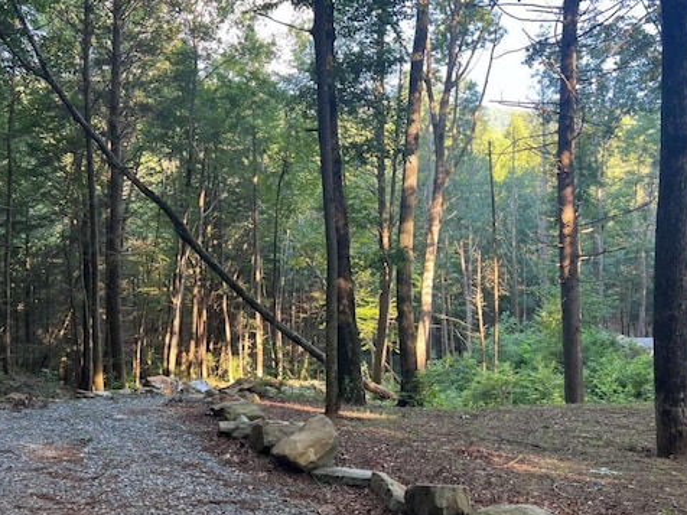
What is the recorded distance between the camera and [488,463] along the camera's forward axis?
5.87 metres

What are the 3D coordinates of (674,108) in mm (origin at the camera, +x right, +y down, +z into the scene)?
(3598, -1617, 6574)

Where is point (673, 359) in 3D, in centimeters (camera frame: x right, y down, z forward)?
(352, 110, 643)

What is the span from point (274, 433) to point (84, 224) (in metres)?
15.2

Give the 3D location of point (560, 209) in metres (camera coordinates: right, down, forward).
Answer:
(4.38, -0.96, 12.06)

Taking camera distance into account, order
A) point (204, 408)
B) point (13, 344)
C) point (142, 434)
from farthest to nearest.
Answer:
point (13, 344) → point (204, 408) → point (142, 434)

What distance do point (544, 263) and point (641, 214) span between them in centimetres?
1207

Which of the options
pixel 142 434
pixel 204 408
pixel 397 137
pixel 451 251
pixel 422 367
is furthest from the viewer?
pixel 451 251

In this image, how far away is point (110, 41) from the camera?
1600cm

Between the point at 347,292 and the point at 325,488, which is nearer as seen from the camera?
the point at 325,488

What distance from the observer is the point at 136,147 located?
19.4 m

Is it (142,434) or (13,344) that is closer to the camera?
(142,434)

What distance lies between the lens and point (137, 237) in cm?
2516

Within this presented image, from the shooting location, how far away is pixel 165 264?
26.7 metres

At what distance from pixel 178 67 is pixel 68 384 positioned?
12352mm

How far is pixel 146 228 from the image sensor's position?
1126 inches

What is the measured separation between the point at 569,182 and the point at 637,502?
27.3ft

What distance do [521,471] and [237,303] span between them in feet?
75.4

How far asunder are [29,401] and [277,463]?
20.4 ft

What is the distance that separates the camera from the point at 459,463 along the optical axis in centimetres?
577

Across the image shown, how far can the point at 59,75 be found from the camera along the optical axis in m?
14.5

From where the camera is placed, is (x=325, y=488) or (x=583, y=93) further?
(x=583, y=93)

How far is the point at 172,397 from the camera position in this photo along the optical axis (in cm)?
1099
